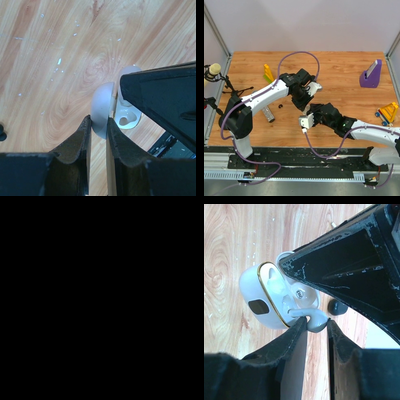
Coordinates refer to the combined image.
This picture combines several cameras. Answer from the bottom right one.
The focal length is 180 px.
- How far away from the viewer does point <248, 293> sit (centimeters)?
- It's roughly 13.6 centimeters from the lens.
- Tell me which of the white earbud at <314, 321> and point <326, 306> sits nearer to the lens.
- The white earbud at <314, 321>, I think.
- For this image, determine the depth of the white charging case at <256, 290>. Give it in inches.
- Around 5.2 inches.
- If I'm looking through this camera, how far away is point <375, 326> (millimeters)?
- 627 millimeters.
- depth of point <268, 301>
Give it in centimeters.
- 13.2 centimeters or so.
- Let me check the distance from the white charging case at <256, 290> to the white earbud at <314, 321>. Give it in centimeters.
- My estimate is 4.7 centimeters.
